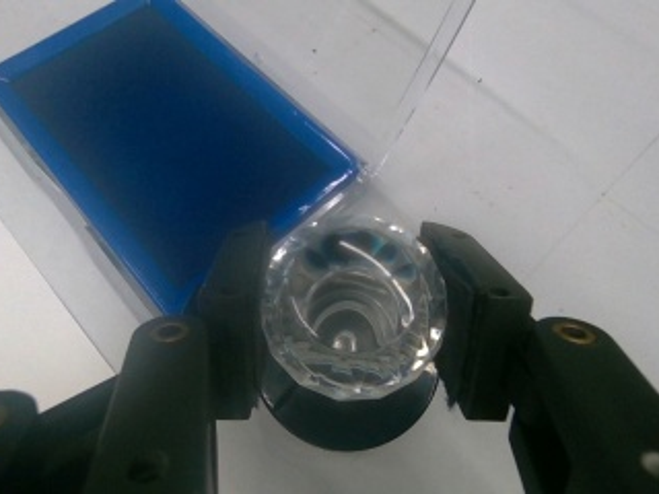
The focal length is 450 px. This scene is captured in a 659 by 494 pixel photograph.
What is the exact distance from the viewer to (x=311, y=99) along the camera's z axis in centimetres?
18.9

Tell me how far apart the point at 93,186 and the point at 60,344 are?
0.055 meters

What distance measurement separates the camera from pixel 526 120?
7.47 inches

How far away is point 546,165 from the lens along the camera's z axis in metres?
0.181

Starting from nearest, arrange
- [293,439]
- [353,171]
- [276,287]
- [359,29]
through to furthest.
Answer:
[276,287] → [293,439] → [353,171] → [359,29]

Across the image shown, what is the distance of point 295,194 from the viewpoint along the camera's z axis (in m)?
0.154

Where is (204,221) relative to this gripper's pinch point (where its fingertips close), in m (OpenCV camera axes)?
(-0.045, -0.015, 0.036)

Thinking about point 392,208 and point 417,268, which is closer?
point 417,268

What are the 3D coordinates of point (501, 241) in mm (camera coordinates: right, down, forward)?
(63, -2, 167)

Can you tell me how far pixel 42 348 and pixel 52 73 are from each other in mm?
108

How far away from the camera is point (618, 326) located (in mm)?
156

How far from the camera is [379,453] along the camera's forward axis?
0.447 feet

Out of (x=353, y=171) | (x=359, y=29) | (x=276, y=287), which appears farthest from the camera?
(x=359, y=29)

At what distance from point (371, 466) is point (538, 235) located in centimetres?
10.1

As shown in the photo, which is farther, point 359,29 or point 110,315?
point 359,29

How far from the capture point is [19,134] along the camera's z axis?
0.161 metres

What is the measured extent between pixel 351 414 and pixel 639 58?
0.212 meters

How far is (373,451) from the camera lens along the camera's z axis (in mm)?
136

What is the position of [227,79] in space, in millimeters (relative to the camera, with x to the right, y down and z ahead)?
(-40, -66, 174)

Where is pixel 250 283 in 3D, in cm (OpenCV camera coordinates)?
(-1.4, 0.6, 7.9)

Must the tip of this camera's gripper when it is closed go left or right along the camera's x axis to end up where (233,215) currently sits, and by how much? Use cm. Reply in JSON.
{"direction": "left", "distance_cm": 3.6}

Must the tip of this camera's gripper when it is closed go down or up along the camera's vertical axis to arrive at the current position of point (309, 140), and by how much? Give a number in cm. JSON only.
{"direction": "up", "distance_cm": 4.5}

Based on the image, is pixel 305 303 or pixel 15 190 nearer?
pixel 305 303

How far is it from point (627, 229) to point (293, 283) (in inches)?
5.77

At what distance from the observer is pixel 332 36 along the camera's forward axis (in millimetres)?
205

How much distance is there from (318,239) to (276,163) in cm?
8.0

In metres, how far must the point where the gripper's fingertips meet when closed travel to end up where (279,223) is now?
0.044
